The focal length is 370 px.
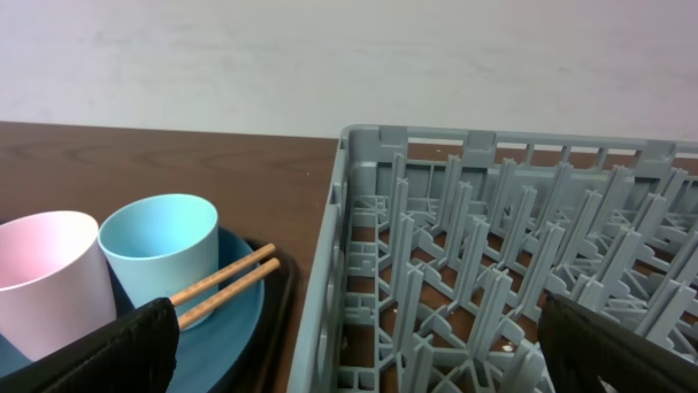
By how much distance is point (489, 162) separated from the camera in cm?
39.8

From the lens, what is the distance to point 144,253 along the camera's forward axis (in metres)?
0.278

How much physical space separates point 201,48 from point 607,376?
0.603m

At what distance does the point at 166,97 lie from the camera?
592 mm

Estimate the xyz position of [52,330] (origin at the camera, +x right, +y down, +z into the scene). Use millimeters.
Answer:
(-181, 82, 227)

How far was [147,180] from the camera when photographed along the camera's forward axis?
18.65 inches

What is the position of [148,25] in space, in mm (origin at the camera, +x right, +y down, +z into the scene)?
(-292, -249, 537)

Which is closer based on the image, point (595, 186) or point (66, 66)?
point (595, 186)

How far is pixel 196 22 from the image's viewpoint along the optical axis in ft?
1.739

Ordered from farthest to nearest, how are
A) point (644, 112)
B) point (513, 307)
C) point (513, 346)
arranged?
point (644, 112)
point (513, 307)
point (513, 346)

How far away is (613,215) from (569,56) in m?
0.245

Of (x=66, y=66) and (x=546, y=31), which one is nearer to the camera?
(x=546, y=31)

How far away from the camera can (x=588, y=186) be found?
0.382 metres

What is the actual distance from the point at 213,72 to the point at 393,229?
396 mm

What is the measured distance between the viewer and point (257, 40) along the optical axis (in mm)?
536

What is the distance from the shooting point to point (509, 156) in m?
0.432

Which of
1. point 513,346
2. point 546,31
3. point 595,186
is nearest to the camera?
point 513,346

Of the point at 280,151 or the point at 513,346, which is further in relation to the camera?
the point at 280,151

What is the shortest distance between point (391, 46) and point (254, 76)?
8.22 inches

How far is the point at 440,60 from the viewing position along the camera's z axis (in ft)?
1.737

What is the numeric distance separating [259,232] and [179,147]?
0.257m

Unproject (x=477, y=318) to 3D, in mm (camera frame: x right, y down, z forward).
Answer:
(85, 81, 246)

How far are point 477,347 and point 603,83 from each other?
0.473 meters
